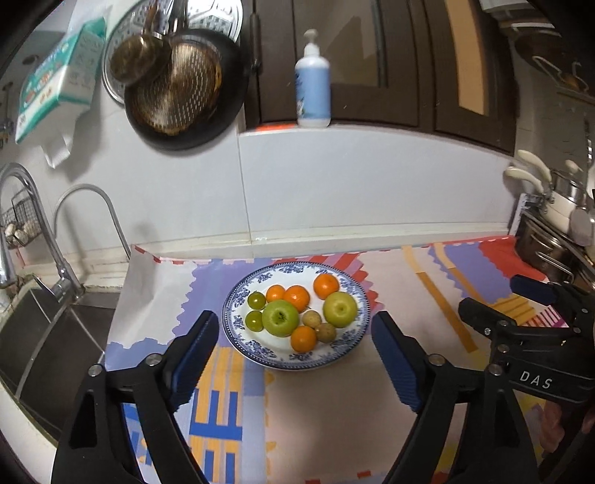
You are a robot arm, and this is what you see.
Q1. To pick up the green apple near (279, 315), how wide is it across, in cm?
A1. Just about 4.6 centimeters.

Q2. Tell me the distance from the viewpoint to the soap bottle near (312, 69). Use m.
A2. The camera is 0.282 meters from the soap bottle near (312, 69).

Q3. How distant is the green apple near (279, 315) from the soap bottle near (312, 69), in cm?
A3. Looks like 37.8 centimeters.

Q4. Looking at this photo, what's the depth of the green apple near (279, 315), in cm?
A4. Estimated at 28.2 centimeters.

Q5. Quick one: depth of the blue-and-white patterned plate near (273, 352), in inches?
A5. I'd say 10.6 inches.

